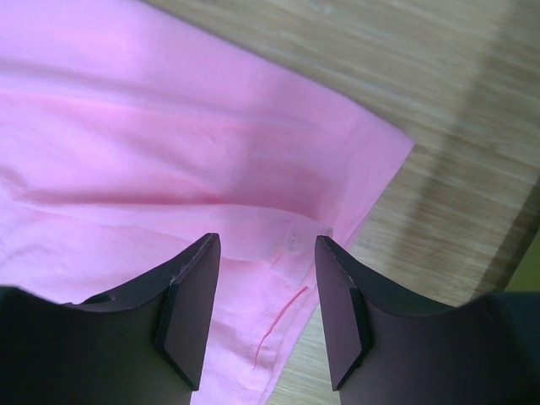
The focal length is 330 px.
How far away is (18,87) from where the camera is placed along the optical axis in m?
0.199

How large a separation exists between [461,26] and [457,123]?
0.183ft

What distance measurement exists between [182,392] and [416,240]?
0.173 meters

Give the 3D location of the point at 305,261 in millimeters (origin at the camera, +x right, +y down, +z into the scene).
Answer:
(22, 39, 218)

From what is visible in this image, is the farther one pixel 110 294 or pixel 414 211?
pixel 414 211

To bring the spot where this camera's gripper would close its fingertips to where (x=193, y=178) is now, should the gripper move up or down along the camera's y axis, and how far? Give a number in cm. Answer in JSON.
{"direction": "up", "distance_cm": 3.3}

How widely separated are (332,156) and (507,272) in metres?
0.141

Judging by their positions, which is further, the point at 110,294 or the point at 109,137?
the point at 109,137

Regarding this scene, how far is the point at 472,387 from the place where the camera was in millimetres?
40

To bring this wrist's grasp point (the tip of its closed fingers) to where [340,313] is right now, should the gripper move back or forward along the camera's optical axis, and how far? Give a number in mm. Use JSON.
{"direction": "back", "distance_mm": 52}

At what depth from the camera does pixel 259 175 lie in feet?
0.685

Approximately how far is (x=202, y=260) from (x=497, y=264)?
0.203 meters

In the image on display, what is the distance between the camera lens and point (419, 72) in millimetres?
197

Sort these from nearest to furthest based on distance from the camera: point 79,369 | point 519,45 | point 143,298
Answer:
point 79,369 < point 143,298 < point 519,45

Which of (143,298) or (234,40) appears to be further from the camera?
(234,40)

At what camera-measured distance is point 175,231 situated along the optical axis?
21.6 centimetres

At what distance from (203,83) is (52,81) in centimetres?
9.2

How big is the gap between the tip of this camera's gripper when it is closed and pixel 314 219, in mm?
71

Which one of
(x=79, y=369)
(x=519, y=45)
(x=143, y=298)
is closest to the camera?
(x=79, y=369)

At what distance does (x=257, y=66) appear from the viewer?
0.197 m

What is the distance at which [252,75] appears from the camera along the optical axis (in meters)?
0.198

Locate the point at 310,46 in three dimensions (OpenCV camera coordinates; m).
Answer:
(0.023, -0.092, 0.195)

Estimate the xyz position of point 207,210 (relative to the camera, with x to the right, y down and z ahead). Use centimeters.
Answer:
(-4.1, 0.5, 21.3)

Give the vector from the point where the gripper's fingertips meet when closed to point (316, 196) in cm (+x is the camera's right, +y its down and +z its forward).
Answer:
(3.2, -2.2, 6.1)

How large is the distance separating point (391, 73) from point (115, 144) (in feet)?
0.573

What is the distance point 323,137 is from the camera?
20.4 cm

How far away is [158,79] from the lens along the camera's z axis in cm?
19.9
